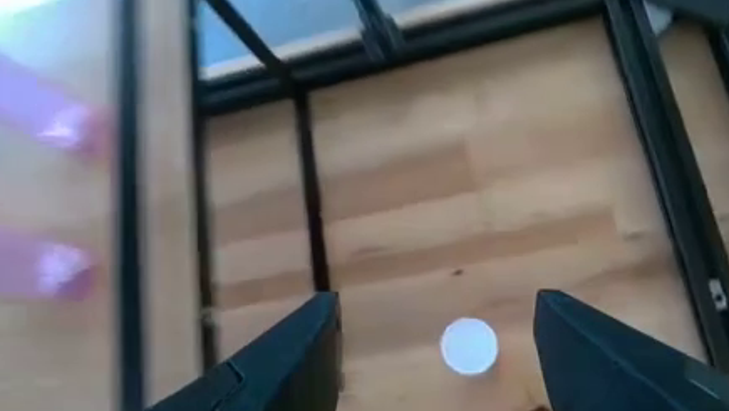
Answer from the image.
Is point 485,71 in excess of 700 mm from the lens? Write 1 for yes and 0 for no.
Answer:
0
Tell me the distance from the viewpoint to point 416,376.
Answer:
322 mm.
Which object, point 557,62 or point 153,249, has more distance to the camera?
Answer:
Point 557,62.
